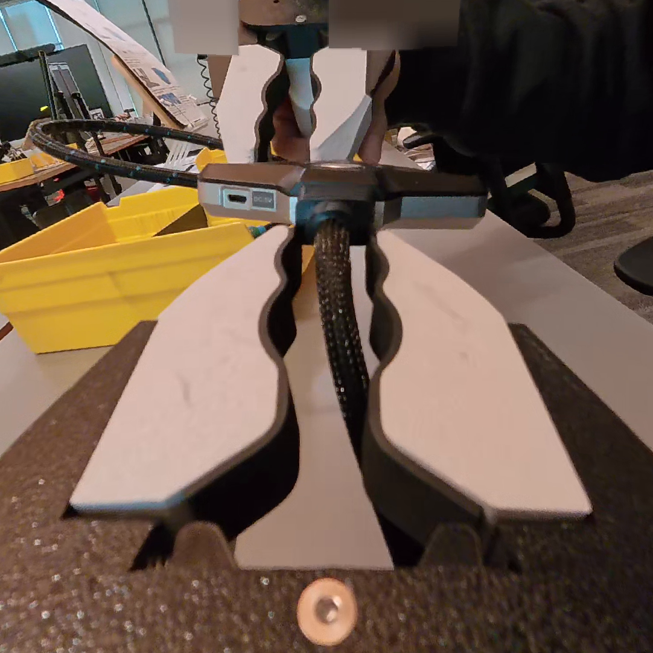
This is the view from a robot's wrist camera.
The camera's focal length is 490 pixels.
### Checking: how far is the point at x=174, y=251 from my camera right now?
39.4 centimetres.

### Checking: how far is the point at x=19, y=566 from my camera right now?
6.0 centimetres.

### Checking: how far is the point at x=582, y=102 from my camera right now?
34.2 centimetres.

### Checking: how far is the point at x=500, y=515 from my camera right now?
6.5 centimetres.

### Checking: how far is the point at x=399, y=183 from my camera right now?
15.1 centimetres.

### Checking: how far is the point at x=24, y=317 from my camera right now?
47.0 centimetres.

